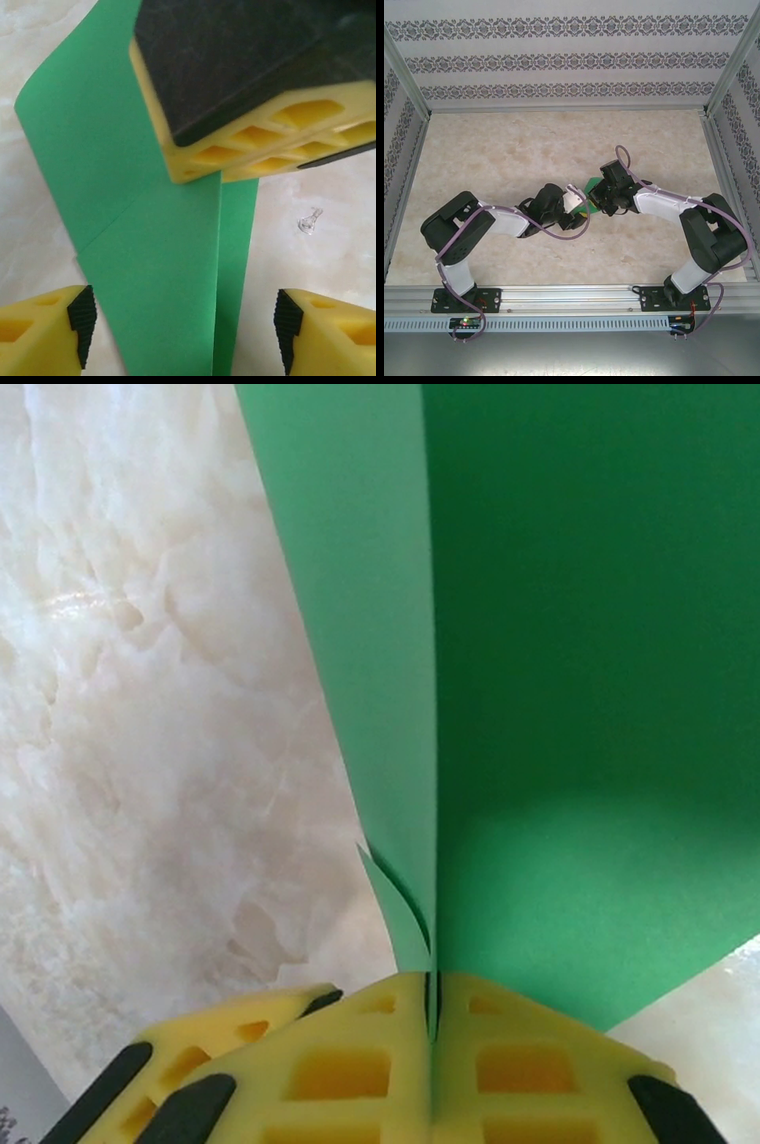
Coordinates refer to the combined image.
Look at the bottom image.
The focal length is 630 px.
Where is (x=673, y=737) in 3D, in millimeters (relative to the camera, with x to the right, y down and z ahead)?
(44, -4, 91)

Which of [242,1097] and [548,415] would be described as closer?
[242,1097]

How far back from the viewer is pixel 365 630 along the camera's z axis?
0.123 m

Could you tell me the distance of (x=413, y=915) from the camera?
148mm

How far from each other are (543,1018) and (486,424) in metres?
0.082

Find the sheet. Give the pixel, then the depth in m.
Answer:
[639,670], 0.090 m

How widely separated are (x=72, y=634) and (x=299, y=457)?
12.1 centimetres

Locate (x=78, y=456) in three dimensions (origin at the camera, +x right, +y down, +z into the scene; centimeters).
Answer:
(-7.6, -7.7, 16.3)

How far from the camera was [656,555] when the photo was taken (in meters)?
0.083

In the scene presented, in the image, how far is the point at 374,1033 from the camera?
0.072m

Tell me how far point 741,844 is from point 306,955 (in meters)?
0.137

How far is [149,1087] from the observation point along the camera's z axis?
118mm

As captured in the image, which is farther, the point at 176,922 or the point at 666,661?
the point at 176,922

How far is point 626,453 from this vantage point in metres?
0.080

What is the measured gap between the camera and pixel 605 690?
3.72 inches

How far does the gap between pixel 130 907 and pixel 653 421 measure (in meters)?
0.264

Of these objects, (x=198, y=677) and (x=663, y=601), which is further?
(x=198, y=677)

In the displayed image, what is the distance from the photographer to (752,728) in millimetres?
83
